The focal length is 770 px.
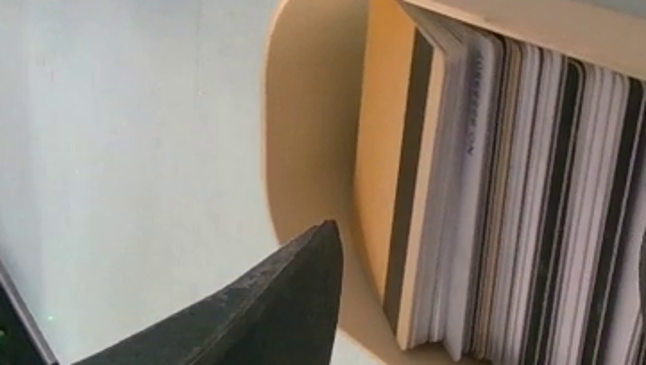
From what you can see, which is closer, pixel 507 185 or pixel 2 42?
pixel 507 185

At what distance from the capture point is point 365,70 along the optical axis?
0.709 feet

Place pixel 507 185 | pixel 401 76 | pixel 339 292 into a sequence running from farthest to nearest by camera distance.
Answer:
pixel 401 76 > pixel 507 185 > pixel 339 292

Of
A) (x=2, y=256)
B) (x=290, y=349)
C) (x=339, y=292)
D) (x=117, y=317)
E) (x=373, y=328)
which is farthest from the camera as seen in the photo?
(x=2, y=256)

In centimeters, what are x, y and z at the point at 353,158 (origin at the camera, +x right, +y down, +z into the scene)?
(1.0, -0.7, 24.2)

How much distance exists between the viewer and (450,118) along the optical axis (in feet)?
0.557

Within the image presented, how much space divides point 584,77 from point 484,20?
2.4 centimetres

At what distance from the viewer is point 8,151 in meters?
0.615

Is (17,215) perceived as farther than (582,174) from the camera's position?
Yes

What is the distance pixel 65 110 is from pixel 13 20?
0.080 metres

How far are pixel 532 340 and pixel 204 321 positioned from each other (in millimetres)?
105

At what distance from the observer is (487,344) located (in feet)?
0.636

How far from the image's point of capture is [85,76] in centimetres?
46.0

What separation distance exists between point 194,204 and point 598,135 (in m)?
0.264

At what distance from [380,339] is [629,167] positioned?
94mm

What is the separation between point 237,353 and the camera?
0.094 m

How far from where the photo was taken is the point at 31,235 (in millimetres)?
625

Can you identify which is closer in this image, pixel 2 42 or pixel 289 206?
pixel 289 206

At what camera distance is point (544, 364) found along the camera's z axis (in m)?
0.179

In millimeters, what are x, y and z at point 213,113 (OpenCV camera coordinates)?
(-45, -30, 348)

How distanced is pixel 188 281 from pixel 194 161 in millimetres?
71

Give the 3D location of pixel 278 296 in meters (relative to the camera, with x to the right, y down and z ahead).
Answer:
(-0.006, 0.015, 0.110)

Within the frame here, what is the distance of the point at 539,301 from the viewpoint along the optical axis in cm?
17.6
